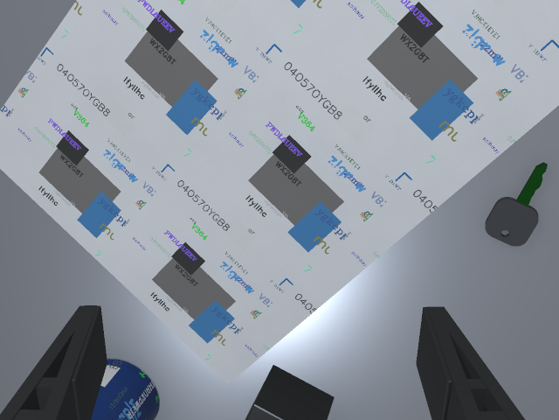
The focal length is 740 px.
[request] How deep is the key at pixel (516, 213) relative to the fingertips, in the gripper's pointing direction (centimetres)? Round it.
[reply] About 21 cm.
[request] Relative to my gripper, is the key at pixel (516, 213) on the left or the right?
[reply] Going by the photo, right.
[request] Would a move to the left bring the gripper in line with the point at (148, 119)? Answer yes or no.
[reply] yes
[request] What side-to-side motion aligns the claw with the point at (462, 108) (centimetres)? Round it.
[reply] Maybe 10 cm right.
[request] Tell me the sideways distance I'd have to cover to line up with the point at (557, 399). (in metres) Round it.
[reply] From here, 0.16 m right.
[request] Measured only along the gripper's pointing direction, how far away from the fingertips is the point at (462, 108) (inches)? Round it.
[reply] That'd be 9 in.
